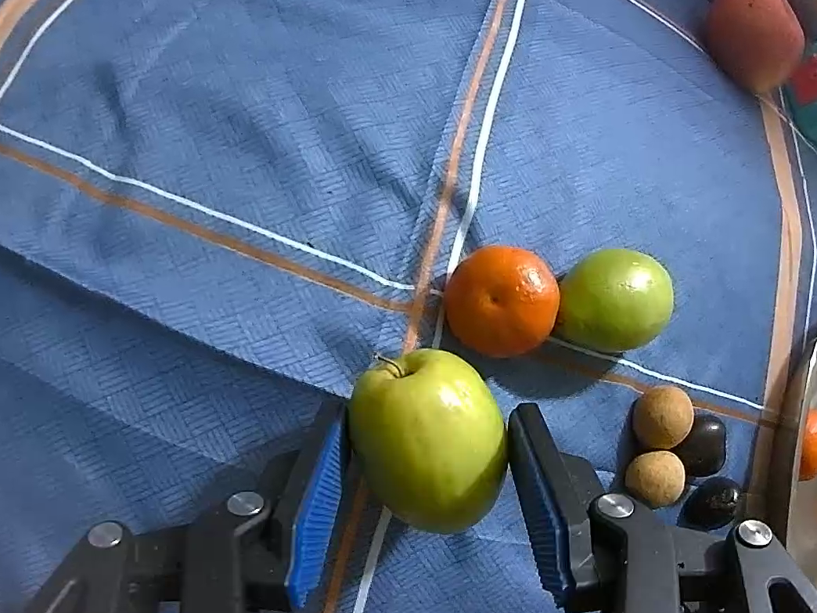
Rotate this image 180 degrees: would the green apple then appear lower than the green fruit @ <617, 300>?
no
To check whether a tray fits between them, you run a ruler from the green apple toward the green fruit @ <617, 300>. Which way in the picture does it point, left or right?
right
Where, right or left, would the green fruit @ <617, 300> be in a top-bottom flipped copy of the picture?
right
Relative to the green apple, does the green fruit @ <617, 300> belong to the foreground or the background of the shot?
the background
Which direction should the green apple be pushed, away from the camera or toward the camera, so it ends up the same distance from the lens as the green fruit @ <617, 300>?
away from the camera
